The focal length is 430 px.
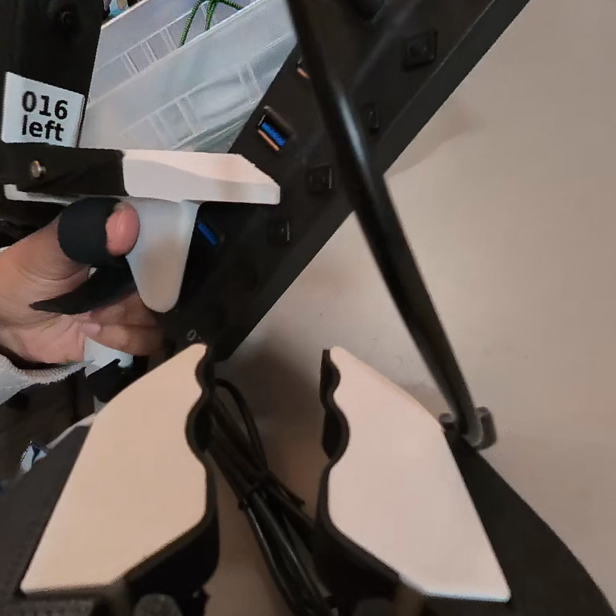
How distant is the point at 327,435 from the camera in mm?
108

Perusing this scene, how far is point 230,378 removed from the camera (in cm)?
23.8

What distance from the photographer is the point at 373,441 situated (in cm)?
9.0

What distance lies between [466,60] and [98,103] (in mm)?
264

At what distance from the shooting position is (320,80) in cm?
8.6

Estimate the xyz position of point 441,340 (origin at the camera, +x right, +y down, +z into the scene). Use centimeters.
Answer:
(3.0, 0.9, 10.2)

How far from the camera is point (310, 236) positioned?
0.16 metres

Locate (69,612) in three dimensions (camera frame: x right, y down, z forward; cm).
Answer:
(-3.3, 4.2, 5.1)

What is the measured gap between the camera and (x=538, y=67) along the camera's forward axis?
337mm

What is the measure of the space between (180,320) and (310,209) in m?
0.07

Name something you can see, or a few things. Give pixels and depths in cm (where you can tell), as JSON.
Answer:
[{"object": "grey table", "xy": [590, 251], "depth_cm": 22.1}, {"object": "translucent white crate", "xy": [189, 73], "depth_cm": 30.5}, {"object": "thick black cable", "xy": [356, 150]}, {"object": "thin black cable", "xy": [267, 502]}]

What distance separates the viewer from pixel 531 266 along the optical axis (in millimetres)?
226

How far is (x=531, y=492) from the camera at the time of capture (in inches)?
6.14
